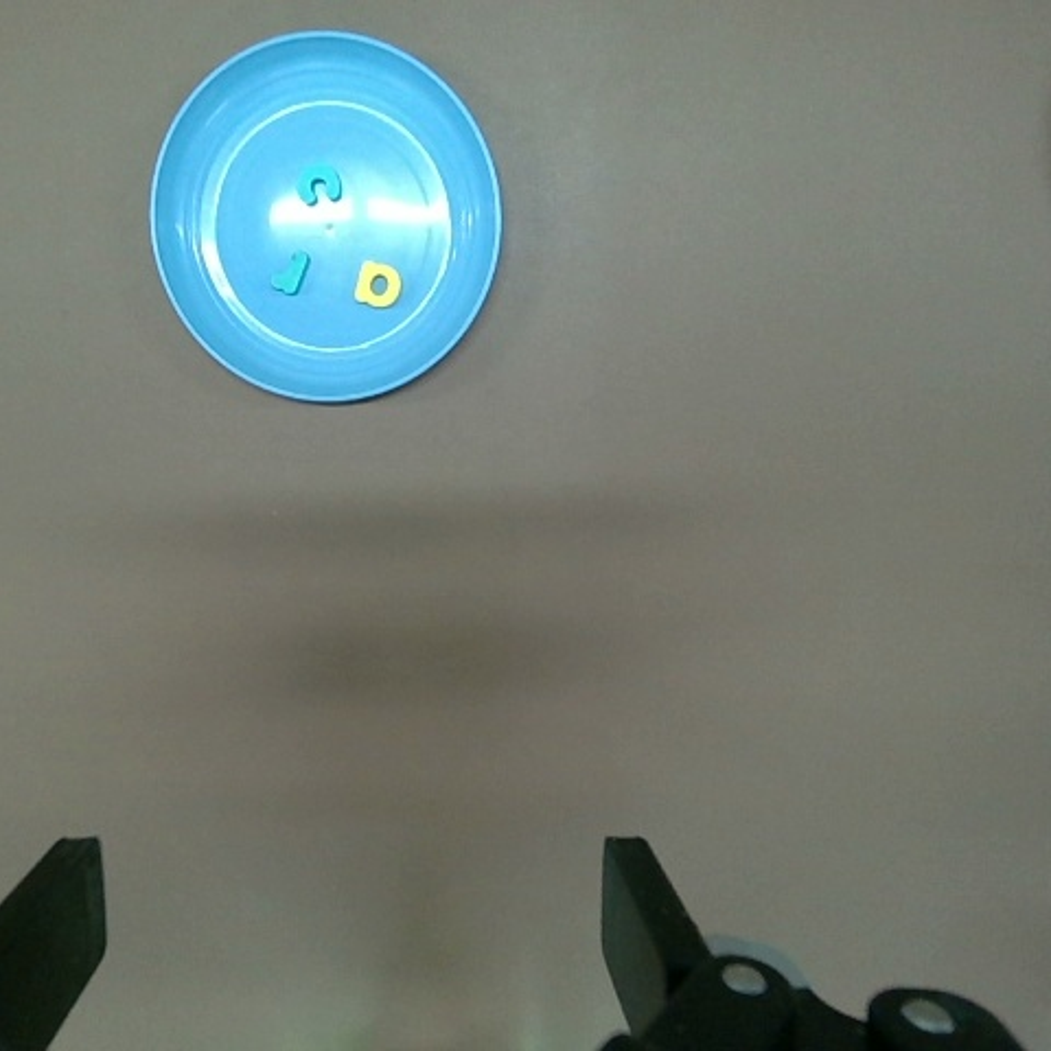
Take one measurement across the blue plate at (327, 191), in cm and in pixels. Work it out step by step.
Real size ≈ 19.7 cm
Opposite edges: (152, 216), (500, 216)
Apparent size = 500 - 152 = 348 px
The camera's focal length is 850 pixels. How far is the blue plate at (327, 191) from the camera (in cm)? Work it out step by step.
Distance = focal length × real size / apparent size = 850 × 19.7 / 348 = 48.1 cm
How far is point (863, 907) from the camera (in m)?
0.596
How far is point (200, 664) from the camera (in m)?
0.570
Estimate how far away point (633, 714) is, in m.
0.567
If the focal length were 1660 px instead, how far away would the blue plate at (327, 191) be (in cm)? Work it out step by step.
Distance = focal length × real size / apparent size = 1660 × 19.7 / 348 = 94.0 cm
